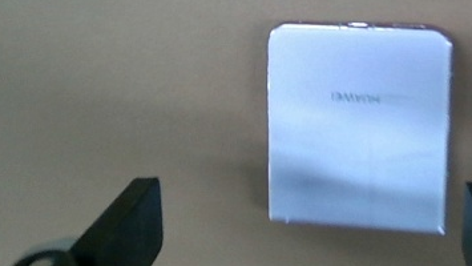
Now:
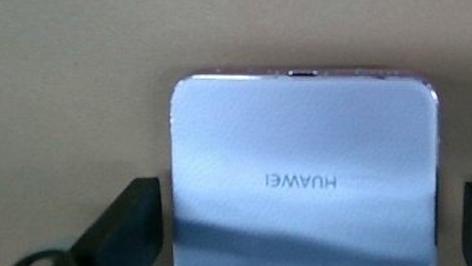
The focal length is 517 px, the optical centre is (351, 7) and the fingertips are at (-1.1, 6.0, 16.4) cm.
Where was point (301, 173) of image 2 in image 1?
[355, 94]
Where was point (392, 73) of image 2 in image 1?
[421, 27]
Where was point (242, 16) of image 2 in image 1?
out of view
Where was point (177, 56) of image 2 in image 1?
[269, 12]
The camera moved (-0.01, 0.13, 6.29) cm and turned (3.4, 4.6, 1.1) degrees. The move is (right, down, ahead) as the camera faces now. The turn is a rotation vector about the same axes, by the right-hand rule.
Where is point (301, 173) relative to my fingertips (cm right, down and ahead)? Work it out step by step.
Same point in image 1: (355, 94)
Lens distortion: small
Without the rotation = (355, 94) rotated by (-3.4, -4.6, -1.1) degrees = (315, 126)
Parallax in y = 126 - 173 = -47 px
Pixels from centre = 126 - 7 = 119 px
Depth = (focal length * move down - pixels from centre * move ahead) / parallax = (517 * 0.13 - 119 * 6.29) / (-47) = (67.21 - 748.51) / (-47) = -681.3 / (-47) = 14.5 cm
Right of the camera = (x - centre x) * depth / focal length = (301 - 351) * 14.5 / 517 = -1.4 cm
Down from the camera = (y - centre y) * depth / focal length = (173 - 7) * 14.5 / 517 = 4.7 cm
Offset = (right, down, depth) - fingertips = (-1.4, 4.7, 14.5) - (-1.1, 6.0, 16.4) = (-0.3, -1.3, -1.9) cm
Would the fingertips close on that exact spot? maybe
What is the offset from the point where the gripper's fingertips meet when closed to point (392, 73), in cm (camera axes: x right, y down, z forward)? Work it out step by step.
Same point in image 1: (421, 27)
Lens distortion: small
Without the rotation = (421, 27) rotated by (-3.4, -4.6, -1.1) degrees = (380, 57)
Parallax in y = 57 - 73 = -16 px
Pixels from centre = 57 - 7 = 50 px
Depth = (focal length * move down - pixels from centre * move ahead) / parallax = (517 * 0.13 - 50 * 6.29) / (-16) = (67.21 - 314.5) / (-16) = -247.29 / (-16) = 15.5 cm
Right of the camera = (x - centre x) * depth / focal length = (392 - 351) * 15.5 / 517 = 1.2 cm
Down from the camera = (y - centre y) * depth / focal length = (73 - 7) * 15.5 / 517 = 2.0 cm
Offset = (right, down, depth) - fingertips = (1.2, 2.0, 15.5) - (-1.1, 6.0, 16.4) = (2.3, -4.0, -0.9) cm
Would the fingertips close on that exact spot? no
